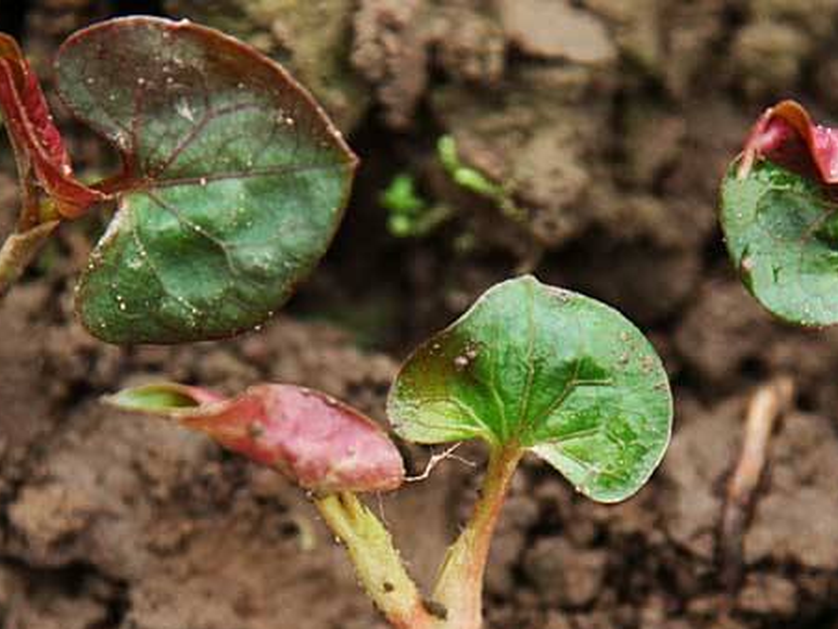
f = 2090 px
- Between pixel (147, 462) and the reddish purple leaf near (282, 431), which is further from where the shot was taken?
- Pixel (147, 462).
- Which sits further from the lens, pixel (304, 563) or the seedling emerging from soil near (169, 193)?
- That's pixel (304, 563).
- what depth is pixel (4, 574) at
- 11.2 inches.
- Tell me how far into the scene pixel (312, 318) sits, measured from the camera.
- It's roughly 12.0 inches from the lens.
- Based on this photo, what's the distance between the seedling emerging from soil near (169, 193) and the reddish purple leaf near (282, 431)?
- It comes to 1.2 inches.
